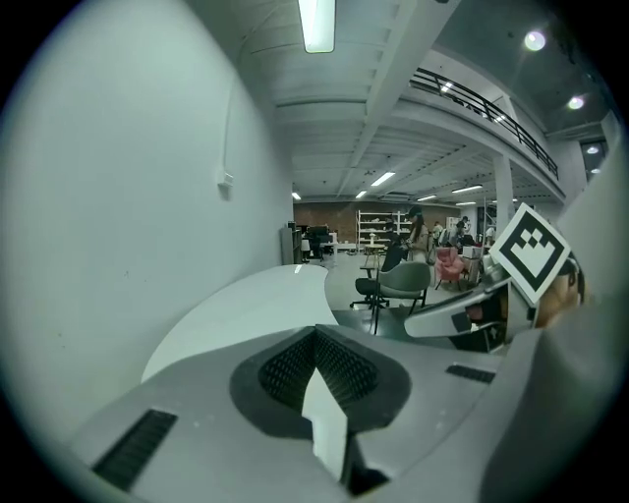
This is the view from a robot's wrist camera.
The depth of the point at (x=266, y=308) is 0.5 m.
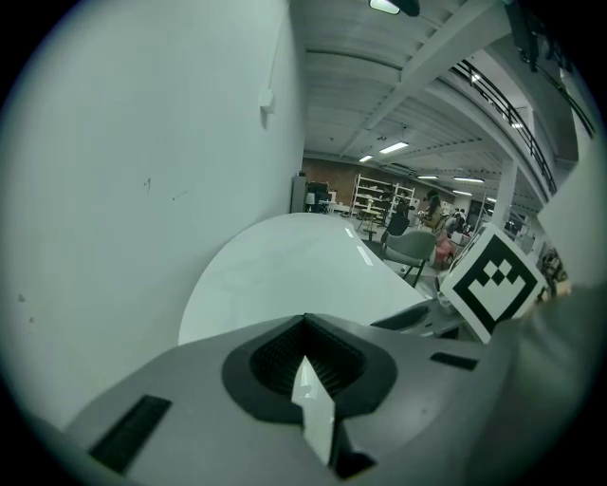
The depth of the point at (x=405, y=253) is 1.2 m.
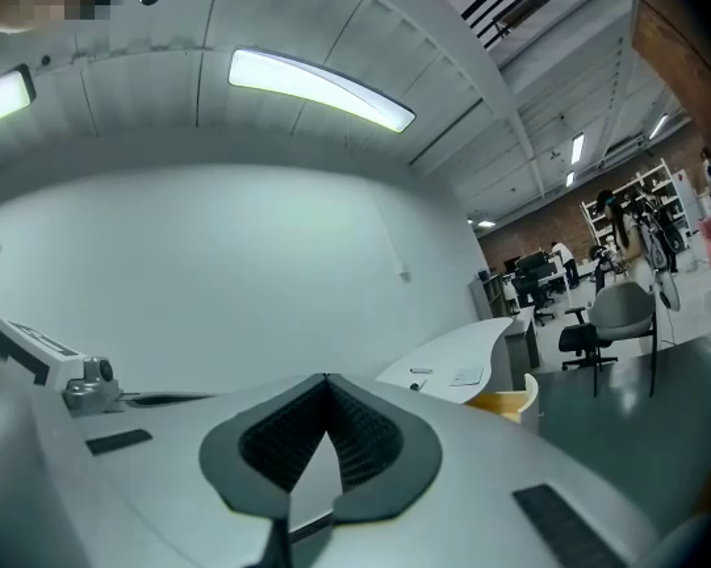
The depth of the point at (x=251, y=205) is 1.0 m.
